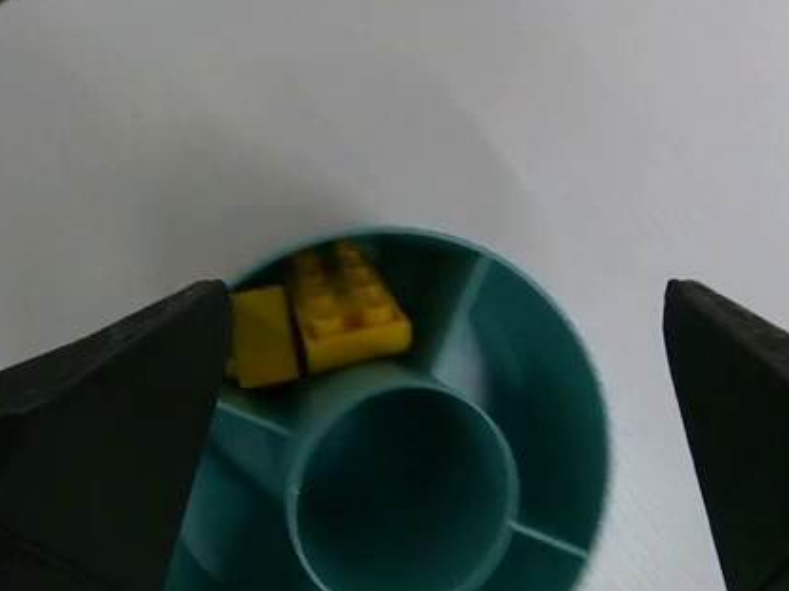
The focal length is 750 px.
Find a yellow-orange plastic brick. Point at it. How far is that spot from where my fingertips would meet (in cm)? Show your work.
Where the fingertips would meet: at (441, 297), depth ≈ 14.9 cm
Yellow-orange plastic brick: at (348, 318), depth ≈ 23.7 cm
Ahead = object depth − fingertip depth = 23.7 − 14.9 = 8.8 cm
Right of the fingertips ≈ -3.3 cm
Down from the fingertips ≈ 1.6 cm
Total distance = √(ahead² + right² + down²) = √(8.8² + (-3.3)² + 1.6²) = 9.5 cm
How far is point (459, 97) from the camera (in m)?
0.335
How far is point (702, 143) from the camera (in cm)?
37.1
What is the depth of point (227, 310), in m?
0.151
